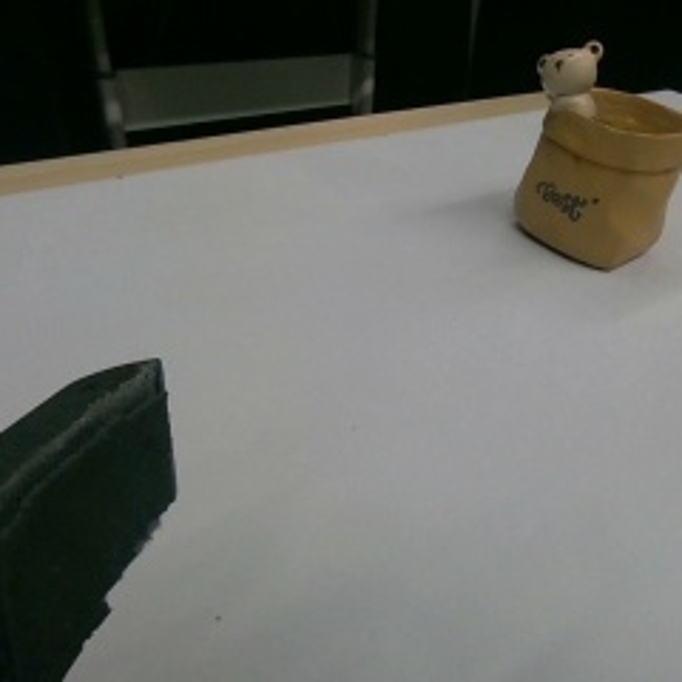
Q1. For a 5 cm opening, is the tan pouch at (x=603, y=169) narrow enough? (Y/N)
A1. N

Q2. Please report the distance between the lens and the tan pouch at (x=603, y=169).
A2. 31.1 cm

